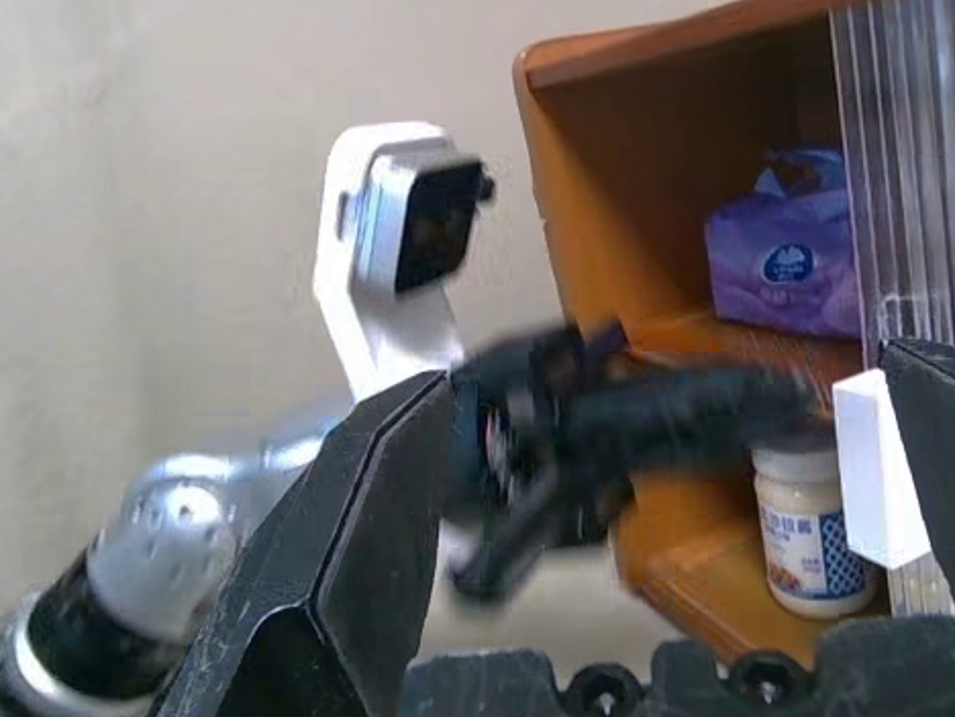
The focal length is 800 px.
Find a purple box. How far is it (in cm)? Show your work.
Position in the image: (778, 246)
Endpoints: (771, 160), (788, 329)
Span in the image = √((788 − 771)² + (329 − 160)²) = 170 px
Real span ≈ 9.0 cm
Depth = focal length × real span / span in the image = 800 × 9.0 / 170 = 42.4 cm
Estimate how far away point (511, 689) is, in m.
0.062
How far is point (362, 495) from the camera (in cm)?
8.0
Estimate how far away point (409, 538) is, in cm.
8.9
